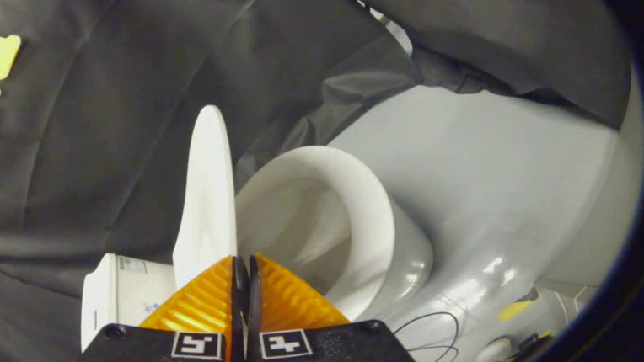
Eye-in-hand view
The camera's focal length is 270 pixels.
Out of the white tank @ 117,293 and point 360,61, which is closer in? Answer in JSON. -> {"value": "white tank @ 117,293"}
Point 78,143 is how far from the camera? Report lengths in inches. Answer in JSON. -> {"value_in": 23.8}
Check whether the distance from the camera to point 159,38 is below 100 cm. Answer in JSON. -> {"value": true}
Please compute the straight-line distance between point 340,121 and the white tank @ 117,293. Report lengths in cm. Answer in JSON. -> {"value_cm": 92.9}
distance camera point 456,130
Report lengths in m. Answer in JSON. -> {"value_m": 0.660}
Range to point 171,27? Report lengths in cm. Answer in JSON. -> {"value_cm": 58.6}
